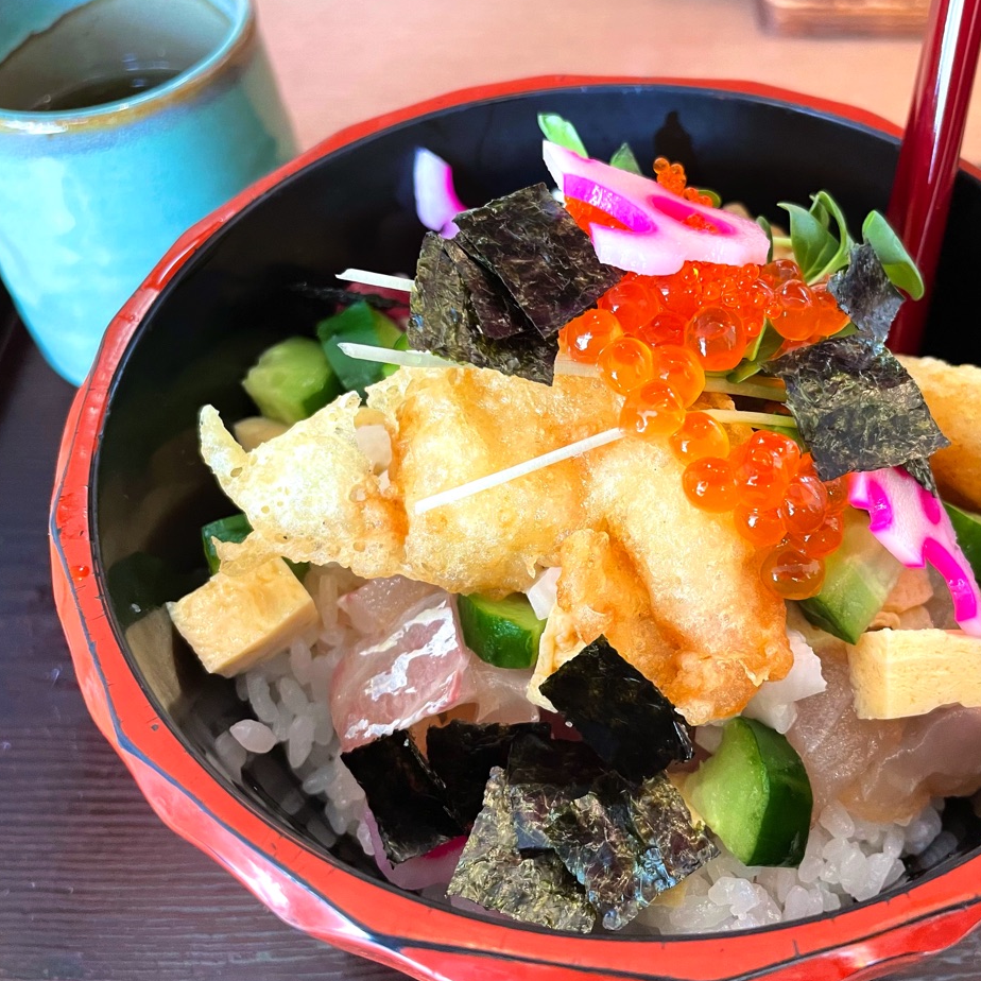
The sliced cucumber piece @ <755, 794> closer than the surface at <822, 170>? Yes.
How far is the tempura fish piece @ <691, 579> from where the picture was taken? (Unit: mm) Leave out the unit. 203
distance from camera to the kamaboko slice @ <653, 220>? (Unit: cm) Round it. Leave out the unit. 21
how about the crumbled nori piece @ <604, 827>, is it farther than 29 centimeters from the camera No.
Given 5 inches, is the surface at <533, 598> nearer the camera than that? No.
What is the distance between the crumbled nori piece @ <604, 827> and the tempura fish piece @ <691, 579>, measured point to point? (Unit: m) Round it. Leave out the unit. 0.04
